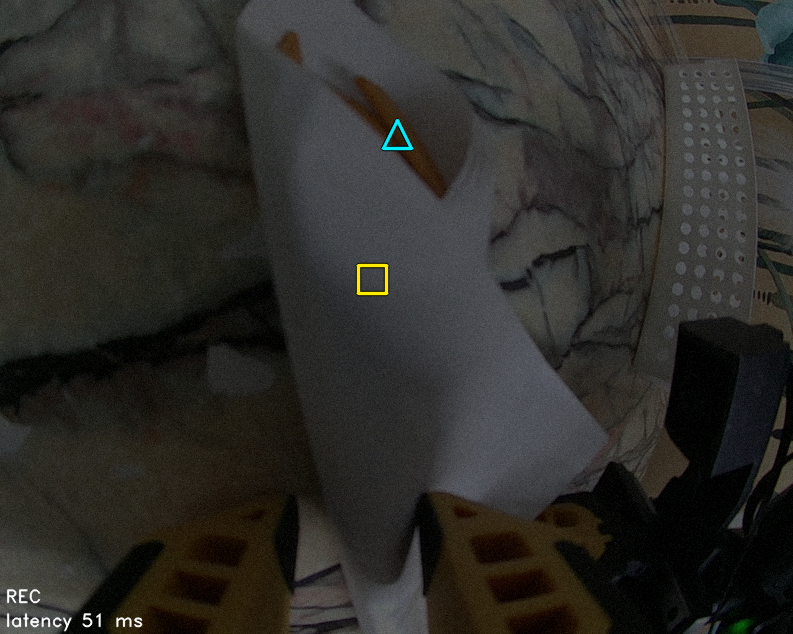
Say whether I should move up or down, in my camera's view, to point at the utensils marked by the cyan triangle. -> Up
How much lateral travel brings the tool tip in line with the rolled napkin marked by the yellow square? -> 0.3 in right
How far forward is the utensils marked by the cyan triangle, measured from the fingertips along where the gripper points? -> About 1.1 in
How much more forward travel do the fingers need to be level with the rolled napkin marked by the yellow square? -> About 0.4 in
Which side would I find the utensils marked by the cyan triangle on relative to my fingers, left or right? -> Right
